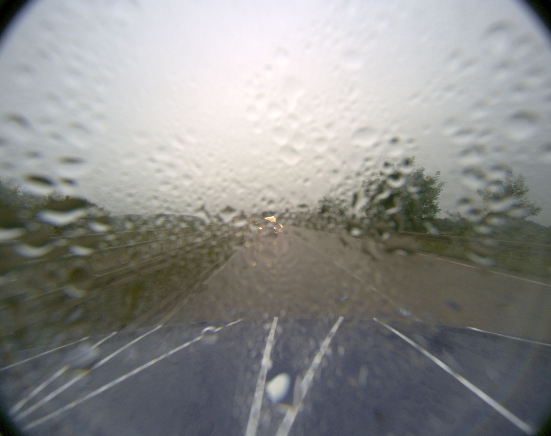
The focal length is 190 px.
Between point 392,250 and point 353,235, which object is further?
point 353,235

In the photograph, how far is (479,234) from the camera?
1126 cm

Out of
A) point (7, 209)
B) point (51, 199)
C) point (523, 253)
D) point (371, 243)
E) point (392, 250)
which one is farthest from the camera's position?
point (51, 199)

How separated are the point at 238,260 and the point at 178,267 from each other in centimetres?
290

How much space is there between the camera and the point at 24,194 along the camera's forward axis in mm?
21200

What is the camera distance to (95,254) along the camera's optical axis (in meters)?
6.88

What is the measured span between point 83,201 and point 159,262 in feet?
114

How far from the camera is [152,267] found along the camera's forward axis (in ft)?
15.7

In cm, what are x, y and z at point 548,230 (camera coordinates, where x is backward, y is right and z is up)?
(-922, 1295, -51)

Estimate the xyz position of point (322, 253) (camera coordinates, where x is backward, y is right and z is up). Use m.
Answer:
(-8.88, 2.10, -1.51)

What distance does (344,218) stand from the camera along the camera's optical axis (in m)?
29.8

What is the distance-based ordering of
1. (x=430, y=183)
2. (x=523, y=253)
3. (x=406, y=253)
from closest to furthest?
(x=523, y=253), (x=406, y=253), (x=430, y=183)

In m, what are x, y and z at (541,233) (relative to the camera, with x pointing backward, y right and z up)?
(-9.30, 12.72, -0.65)

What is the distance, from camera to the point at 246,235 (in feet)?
55.6

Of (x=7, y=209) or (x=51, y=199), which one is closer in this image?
(x=7, y=209)

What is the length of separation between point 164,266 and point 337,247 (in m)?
8.27

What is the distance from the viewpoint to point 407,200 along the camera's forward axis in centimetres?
1439

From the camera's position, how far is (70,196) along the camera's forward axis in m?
24.3

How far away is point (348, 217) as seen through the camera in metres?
31.3

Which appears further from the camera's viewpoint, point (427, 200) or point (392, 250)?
point (427, 200)

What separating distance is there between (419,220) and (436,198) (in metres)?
1.93

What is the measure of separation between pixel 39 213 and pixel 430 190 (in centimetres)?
3727

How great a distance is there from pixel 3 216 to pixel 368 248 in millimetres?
31300
